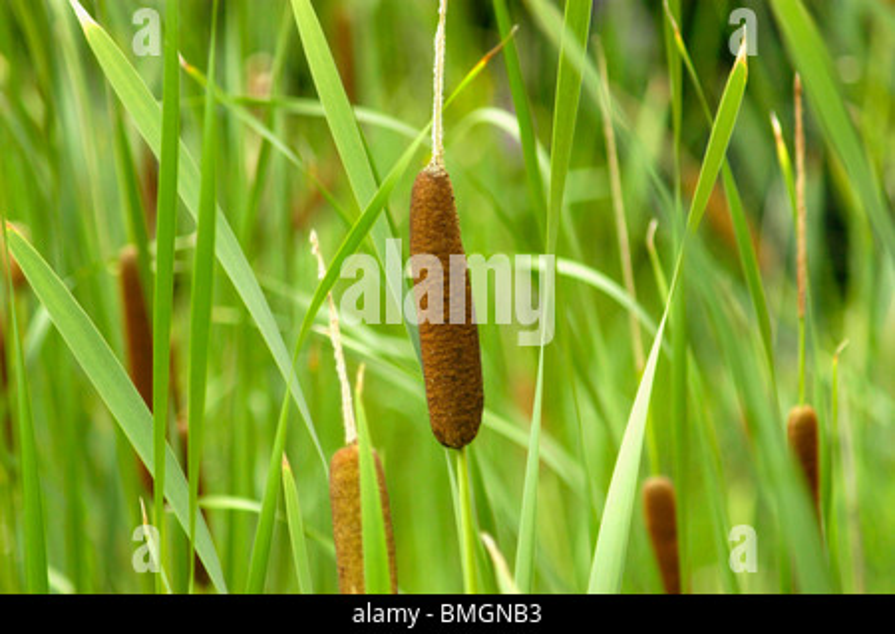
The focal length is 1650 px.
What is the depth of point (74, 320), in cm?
92.6
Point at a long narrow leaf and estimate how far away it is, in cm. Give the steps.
Pixel: (110, 386)
Edges: (14, 231), (225, 589)
Apparent span = √((225 − 14)² + (589 − 231)²) = 416 px
True span ≈ 23.2 cm
Depth = focal length × true span / apparent span = 1650 × 23.2 / 416 = 92.0 cm
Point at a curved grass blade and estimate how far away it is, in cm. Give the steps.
Pixel: (641, 404)
Edges: (597, 591), (740, 50)
Apparent span = √((740 − 597)² + (591 − 50)²) = 560 px
True span ≈ 30.4 cm
Depth = focal length × true span / apparent span = 1650 × 30.4 / 560 = 89.6 cm
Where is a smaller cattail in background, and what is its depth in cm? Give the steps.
Pixel: (351, 474)
Edges: (311, 231), (362, 593)
Apparent span = √((362 − 311)² + (593 − 231)²) = 366 px
True span ≈ 20.2 cm
Depth = focal length × true span / apparent span = 1650 × 20.2 / 366 = 91.1 cm
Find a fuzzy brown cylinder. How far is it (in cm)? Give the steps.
Pixel: (446, 334)
Edges: (430, 165), (460, 448)
Apparent span = √((460 − 430)² + (448 − 165)²) = 285 px
True span ≈ 15.0 cm
Depth = focal length × true span / apparent span = 1650 × 15.0 / 285 = 86.8 cm
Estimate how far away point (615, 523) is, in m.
0.90
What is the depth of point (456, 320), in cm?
87.1
